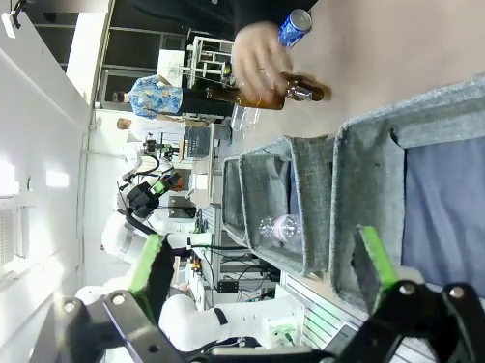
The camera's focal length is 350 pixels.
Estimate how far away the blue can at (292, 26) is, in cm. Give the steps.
True size ~ 5.1 cm
Endpoints: (286, 19), (302, 36)
Size in pixels = sqrt((302 - 286)**2 + (36 - 19)**2) = 23 px
Depth = focal length * true size / size in pixels = 350 * 5.1 / 23 = 77.6 cm
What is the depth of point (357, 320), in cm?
68.3
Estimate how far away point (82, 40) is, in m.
5.175
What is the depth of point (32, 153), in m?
3.303
